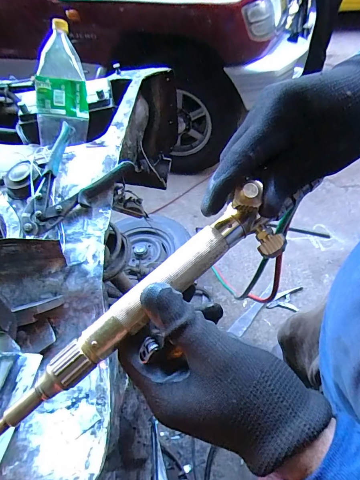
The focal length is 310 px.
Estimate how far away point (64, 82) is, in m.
0.64
